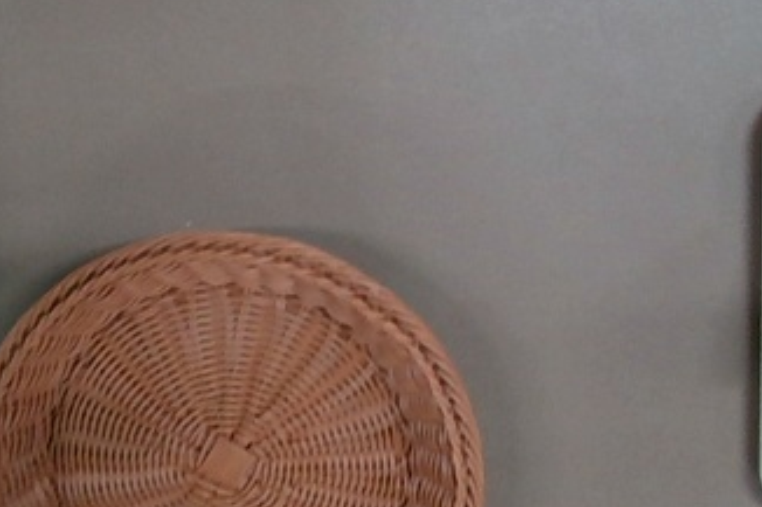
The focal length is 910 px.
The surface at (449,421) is 6 centimeters above the work surface.
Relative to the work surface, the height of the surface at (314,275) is 6 centimeters.
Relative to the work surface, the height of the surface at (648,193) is 0 centimeters.
